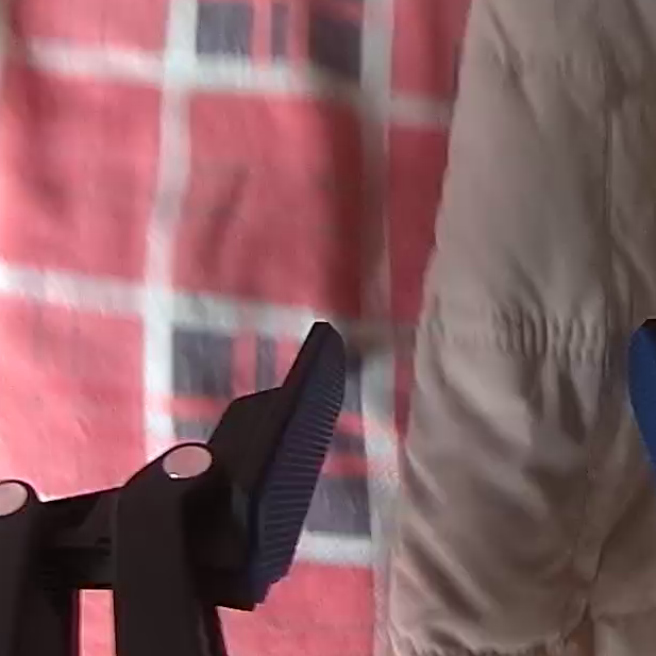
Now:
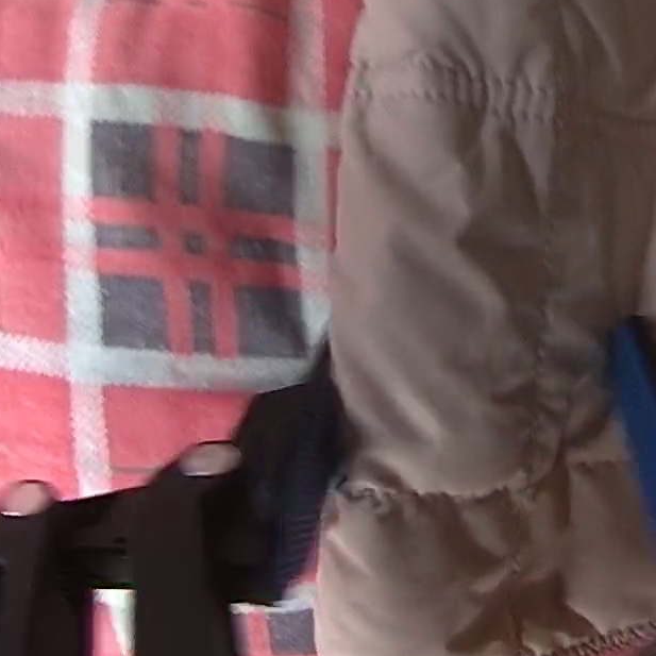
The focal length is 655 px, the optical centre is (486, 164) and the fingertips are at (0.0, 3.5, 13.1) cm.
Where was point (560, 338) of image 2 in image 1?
[595, 528]
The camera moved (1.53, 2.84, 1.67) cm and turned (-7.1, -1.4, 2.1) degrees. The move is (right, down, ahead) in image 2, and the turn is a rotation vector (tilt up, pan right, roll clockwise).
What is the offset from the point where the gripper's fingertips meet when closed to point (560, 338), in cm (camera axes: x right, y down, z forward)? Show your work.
Same point in image 1: (595, 528)
Lens distortion: too large to triangulate
Estimated depth: about 11.2 cm
Right of the camera = (x - centre x) * depth / focal length = (560 - 486) * 11.2 / 655 = 1.3 cm
Down from the camera = (y - centre y) * depth / focal length = (338 - 164) * 11.2 / 655 = 3.0 cm
From the fingertips = (right, down, depth) - fingertips = (1.3, 3.0, 11.2) - (0.0, 3.5, 13.1) = (1.3, -0.5, -1.9) cm
If I closed now, would that point be between the fingertips? yes
